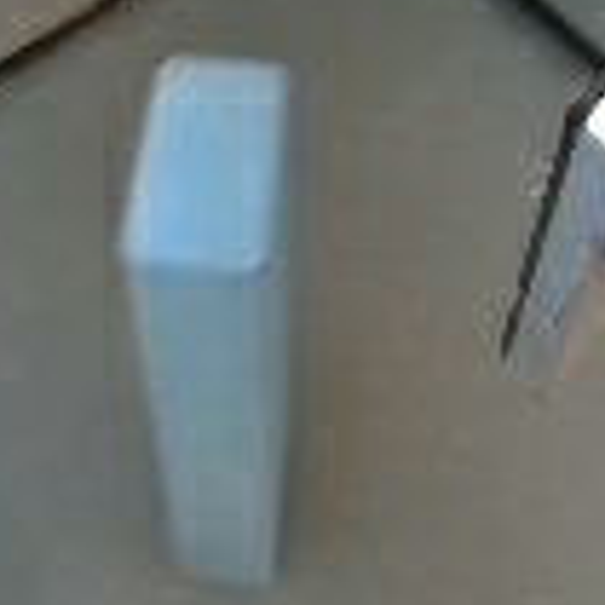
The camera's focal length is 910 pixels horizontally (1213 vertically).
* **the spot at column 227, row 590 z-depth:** 23.9 centimeters
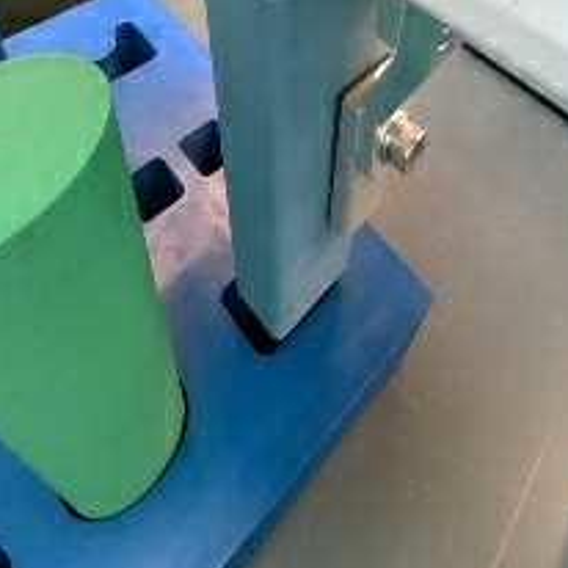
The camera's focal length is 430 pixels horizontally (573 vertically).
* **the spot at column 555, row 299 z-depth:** 24.9 centimeters
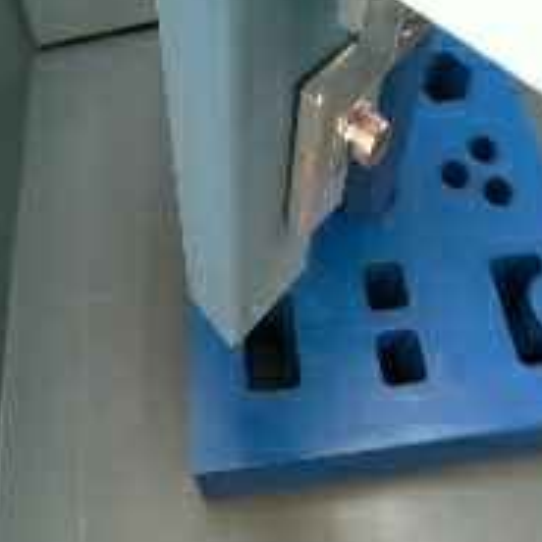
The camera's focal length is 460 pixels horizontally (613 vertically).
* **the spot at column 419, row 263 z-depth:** 26.9 centimeters
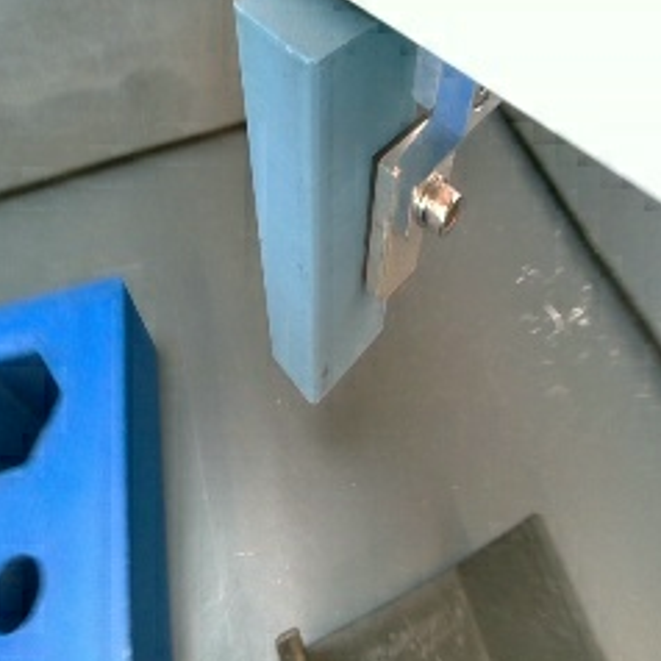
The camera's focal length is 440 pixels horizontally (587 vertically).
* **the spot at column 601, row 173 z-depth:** 26.9 centimeters
